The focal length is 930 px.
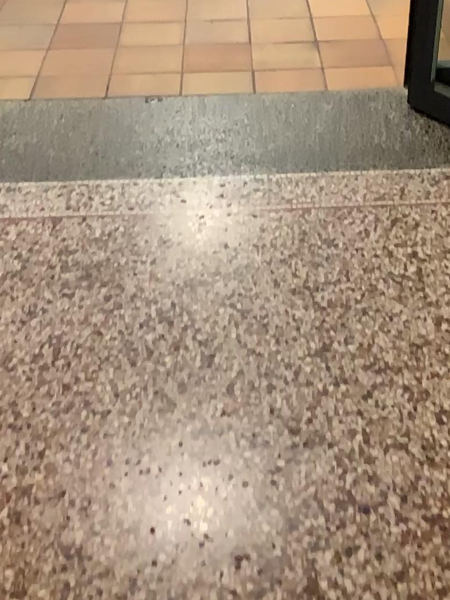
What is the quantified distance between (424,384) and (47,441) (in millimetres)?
787

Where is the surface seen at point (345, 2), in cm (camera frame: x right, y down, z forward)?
(50, -123, 376)

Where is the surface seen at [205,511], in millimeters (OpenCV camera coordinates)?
(-35, 384, 1766)

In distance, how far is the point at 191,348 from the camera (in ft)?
6.97

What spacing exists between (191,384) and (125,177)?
0.89 meters

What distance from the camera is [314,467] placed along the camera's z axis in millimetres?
1833

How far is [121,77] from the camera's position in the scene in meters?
3.24

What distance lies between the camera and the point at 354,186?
262 cm

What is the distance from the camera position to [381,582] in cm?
163

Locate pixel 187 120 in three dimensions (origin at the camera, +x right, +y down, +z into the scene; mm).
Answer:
(-121, -572, 2963)

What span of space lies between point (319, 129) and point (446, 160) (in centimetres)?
42

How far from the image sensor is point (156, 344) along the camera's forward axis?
2.14 m

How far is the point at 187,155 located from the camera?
279cm

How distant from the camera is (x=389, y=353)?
2079 mm

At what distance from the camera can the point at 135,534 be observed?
1.74 meters
